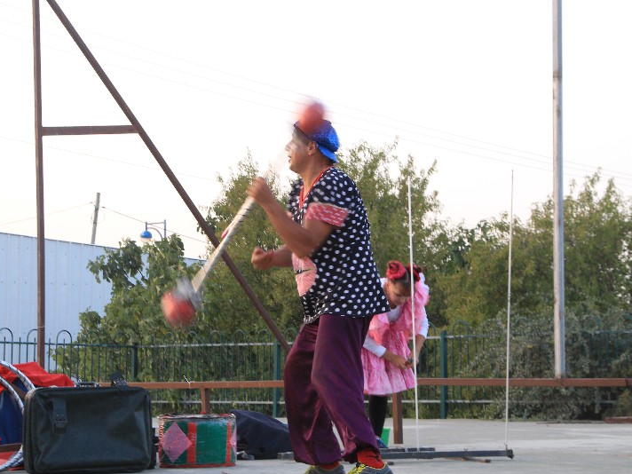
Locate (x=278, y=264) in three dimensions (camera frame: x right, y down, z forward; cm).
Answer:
(-19, 14, 566)

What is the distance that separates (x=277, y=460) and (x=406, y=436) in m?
3.79

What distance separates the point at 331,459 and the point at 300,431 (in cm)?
20

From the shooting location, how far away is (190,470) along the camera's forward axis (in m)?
6.77

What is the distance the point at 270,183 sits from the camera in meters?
5.25

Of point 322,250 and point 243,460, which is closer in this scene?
point 322,250

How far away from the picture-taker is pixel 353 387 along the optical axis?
17.0 feet

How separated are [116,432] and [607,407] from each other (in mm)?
10653

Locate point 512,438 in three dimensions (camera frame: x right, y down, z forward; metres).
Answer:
(1.90, 1.95, 10.87)

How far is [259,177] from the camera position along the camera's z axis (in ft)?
16.4

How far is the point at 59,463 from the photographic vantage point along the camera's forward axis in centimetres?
627

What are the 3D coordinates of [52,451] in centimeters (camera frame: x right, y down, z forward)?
(-146, 119, 628)

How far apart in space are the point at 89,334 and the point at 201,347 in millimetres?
2764

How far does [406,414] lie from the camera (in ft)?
59.4

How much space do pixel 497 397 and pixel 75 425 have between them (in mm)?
11228

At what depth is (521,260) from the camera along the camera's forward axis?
2444cm

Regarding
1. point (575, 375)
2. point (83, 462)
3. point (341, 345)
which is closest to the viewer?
point (341, 345)

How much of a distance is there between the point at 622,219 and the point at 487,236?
308 cm

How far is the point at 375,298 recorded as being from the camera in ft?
17.5

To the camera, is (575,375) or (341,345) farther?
(575,375)

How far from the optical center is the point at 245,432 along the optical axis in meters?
7.99

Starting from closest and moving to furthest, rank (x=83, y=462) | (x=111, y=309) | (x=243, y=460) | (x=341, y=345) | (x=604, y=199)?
(x=341, y=345), (x=83, y=462), (x=243, y=460), (x=111, y=309), (x=604, y=199)

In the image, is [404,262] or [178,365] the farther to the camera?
[404,262]
